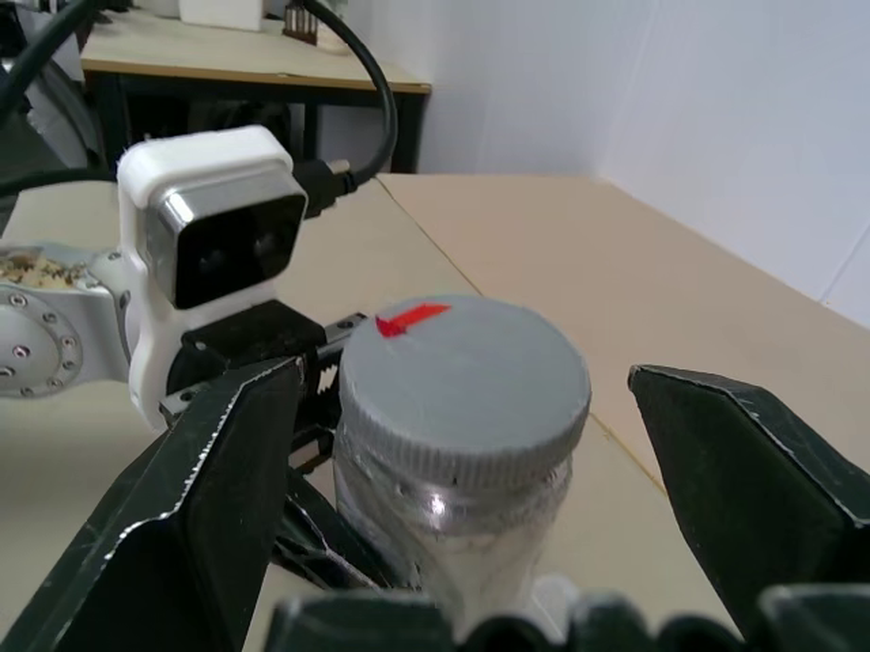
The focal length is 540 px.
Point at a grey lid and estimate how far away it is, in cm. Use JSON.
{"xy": [472, 400], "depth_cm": 9.3}
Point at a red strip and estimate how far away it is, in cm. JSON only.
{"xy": [394, 326], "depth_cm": 10.8}
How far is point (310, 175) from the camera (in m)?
0.179
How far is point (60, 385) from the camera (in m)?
0.222
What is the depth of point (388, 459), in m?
0.090
